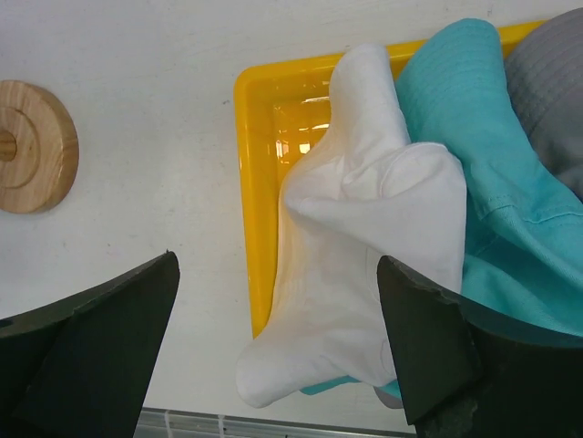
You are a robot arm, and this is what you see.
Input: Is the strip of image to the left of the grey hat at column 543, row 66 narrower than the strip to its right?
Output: no
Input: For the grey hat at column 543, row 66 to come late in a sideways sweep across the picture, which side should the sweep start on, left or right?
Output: left
